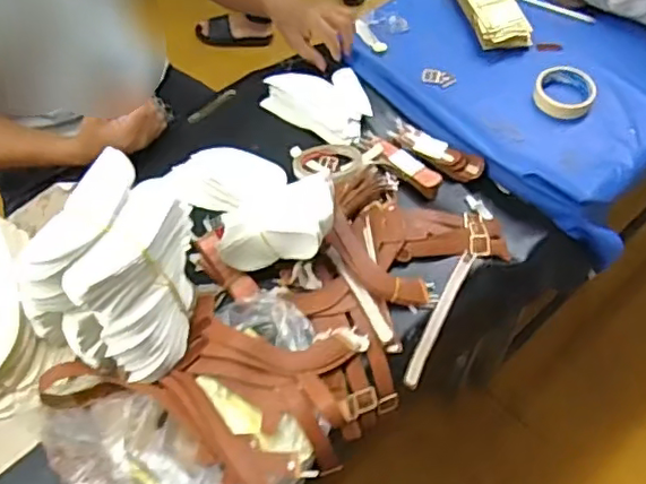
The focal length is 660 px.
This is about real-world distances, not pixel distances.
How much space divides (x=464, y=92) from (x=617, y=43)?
298mm

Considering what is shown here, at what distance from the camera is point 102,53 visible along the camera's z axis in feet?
3.58

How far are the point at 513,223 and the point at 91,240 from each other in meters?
0.55

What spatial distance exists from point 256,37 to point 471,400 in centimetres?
126.5

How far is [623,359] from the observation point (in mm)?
1528

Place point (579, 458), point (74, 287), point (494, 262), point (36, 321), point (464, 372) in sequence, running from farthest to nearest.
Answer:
point (579, 458)
point (464, 372)
point (494, 262)
point (36, 321)
point (74, 287)

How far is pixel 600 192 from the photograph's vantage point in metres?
0.88

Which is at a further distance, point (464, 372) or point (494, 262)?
point (464, 372)

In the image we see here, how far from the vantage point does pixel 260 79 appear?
1023mm

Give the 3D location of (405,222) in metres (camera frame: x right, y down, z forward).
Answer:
(0.111, -0.026, 0.876)

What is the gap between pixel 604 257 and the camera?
2.996 feet

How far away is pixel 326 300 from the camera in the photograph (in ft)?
2.70

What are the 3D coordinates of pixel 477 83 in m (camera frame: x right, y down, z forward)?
(0.241, -0.247, 1.013)

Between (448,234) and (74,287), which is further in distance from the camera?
(448,234)

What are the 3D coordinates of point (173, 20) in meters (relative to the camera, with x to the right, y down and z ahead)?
(-0.444, -0.660, 1.991)

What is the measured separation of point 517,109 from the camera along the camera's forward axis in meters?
0.98

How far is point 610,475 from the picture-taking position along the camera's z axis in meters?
1.42

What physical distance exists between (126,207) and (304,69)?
17.23 inches

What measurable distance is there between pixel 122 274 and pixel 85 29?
0.54m

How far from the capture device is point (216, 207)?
0.89 metres

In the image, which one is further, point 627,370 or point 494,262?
point 627,370

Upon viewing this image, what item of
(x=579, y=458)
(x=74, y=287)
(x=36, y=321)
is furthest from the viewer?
(x=579, y=458)

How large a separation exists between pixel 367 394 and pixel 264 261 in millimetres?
207
